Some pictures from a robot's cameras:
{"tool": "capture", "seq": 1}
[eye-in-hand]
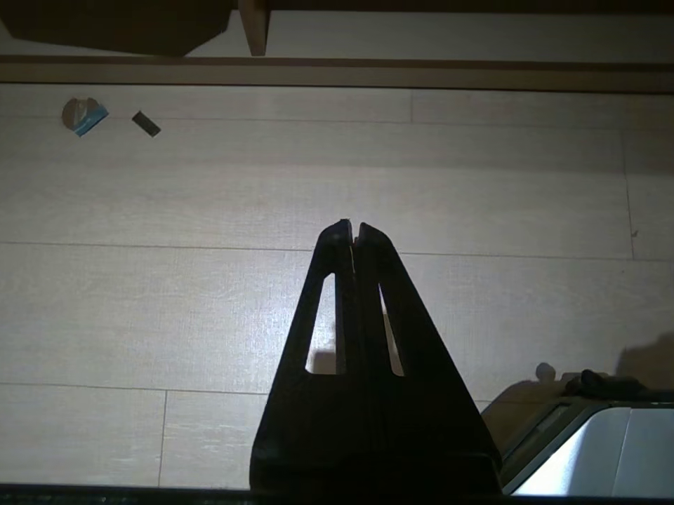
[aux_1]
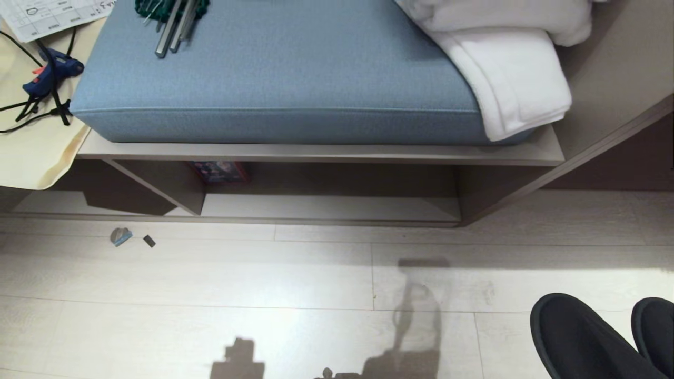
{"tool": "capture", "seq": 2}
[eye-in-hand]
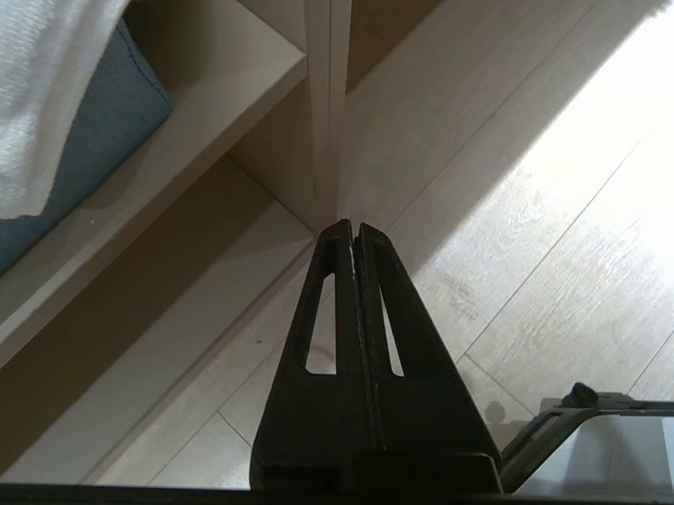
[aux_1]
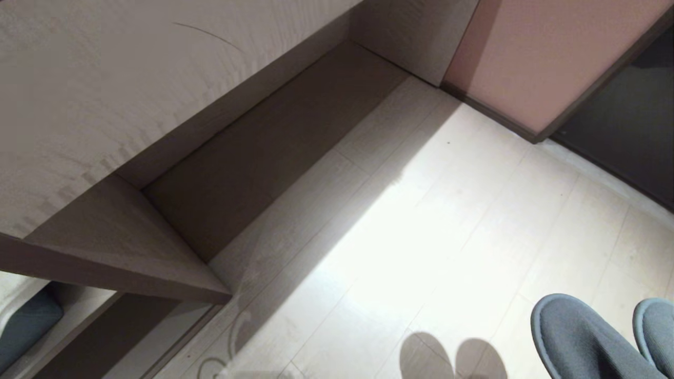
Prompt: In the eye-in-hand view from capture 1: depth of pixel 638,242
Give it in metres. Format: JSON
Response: {"estimate_m": 0.661}

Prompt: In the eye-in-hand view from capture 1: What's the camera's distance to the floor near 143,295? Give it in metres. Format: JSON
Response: {"estimate_m": 0.627}

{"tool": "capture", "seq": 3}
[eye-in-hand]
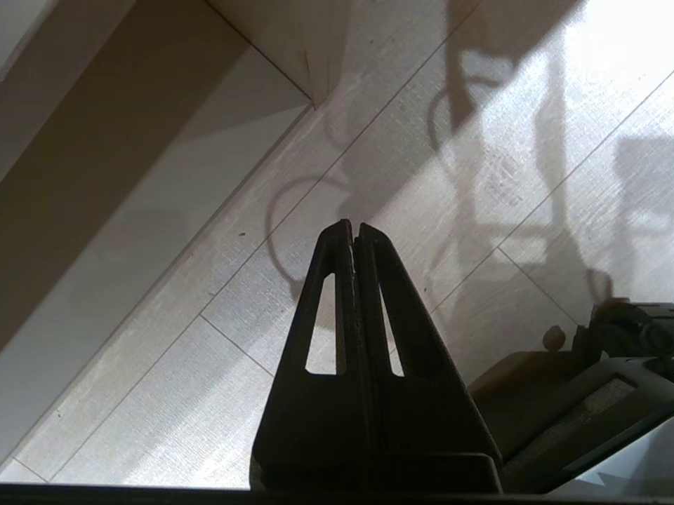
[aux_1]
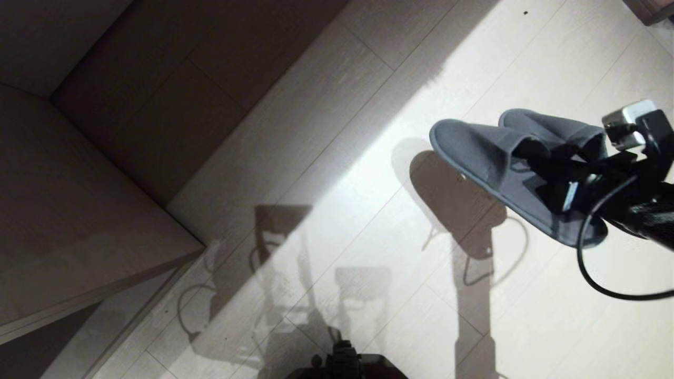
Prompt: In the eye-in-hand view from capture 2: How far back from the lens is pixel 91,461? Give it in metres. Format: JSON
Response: {"estimate_m": 0.536}

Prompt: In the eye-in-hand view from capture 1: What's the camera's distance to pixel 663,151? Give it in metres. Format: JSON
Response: {"estimate_m": 0.686}

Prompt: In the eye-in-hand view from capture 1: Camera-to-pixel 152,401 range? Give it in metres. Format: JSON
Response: {"estimate_m": 0.603}

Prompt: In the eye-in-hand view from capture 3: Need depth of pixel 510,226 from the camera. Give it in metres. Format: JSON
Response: {"estimate_m": 0.518}

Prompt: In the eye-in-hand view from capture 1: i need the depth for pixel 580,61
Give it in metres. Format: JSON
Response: {"estimate_m": 0.627}

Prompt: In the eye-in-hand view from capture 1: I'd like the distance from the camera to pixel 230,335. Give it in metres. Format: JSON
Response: {"estimate_m": 0.621}

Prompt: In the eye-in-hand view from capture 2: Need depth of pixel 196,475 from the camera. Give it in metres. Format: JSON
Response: {"estimate_m": 0.589}

